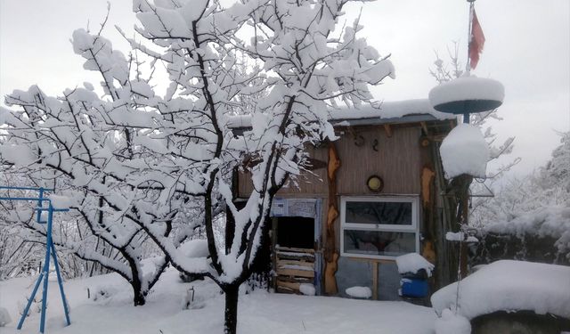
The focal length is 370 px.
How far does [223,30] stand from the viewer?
4801 millimetres

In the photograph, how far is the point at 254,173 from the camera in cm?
605

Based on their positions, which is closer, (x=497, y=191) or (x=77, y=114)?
(x=77, y=114)

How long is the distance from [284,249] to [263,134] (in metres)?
4.78

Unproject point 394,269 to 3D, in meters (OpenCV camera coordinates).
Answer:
(2.32, 2.18, 7.92)

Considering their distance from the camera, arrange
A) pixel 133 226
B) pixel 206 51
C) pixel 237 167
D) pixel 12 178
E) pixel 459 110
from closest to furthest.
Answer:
1. pixel 206 51
2. pixel 459 110
3. pixel 133 226
4. pixel 237 167
5. pixel 12 178

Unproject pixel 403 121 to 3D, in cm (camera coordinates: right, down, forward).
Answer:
(240, -92, 752)

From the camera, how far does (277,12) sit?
513 cm

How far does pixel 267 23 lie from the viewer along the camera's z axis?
550cm

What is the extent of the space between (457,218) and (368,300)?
3084 millimetres

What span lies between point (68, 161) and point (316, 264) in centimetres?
544

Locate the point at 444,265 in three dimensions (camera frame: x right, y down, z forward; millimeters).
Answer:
(3274, 2025, 7617)

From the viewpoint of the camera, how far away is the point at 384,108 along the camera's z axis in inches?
299

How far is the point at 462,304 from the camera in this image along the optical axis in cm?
499

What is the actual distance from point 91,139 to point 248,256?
3050 mm

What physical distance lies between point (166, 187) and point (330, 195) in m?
4.28

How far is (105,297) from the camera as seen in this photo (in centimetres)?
845

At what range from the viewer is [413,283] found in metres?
7.42

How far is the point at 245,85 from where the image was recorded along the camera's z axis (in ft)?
20.5

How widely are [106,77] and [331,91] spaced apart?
384 centimetres

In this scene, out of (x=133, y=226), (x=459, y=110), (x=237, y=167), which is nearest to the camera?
(x=459, y=110)

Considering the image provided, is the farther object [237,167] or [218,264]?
[237,167]

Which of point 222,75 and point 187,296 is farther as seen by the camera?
point 187,296
